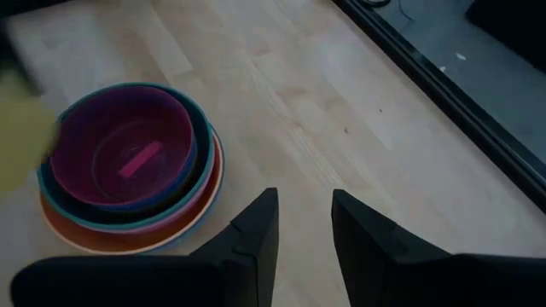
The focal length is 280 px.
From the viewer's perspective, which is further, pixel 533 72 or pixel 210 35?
pixel 533 72

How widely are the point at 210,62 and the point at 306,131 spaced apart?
0.190 metres

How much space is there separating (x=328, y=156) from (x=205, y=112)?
18.6 centimetres

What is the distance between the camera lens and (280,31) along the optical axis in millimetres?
483

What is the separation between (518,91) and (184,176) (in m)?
2.009

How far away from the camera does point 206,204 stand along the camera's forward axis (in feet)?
0.869

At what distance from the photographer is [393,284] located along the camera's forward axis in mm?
57

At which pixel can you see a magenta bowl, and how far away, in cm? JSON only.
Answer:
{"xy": [124, 148], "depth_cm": 28.5}

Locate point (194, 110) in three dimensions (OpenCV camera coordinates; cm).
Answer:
(-8.1, -4.5, 28.2)

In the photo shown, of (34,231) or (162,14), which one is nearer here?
(34,231)

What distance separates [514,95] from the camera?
1.548 metres

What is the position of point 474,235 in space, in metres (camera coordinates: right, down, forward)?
(0.263, 0.106, 0.360)

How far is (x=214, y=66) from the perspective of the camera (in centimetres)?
43.6

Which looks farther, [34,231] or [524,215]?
[524,215]

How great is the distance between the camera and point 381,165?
1.280ft

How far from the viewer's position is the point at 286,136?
1.295 feet

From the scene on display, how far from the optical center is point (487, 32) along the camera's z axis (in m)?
1.737

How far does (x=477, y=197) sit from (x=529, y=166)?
0.328 ft
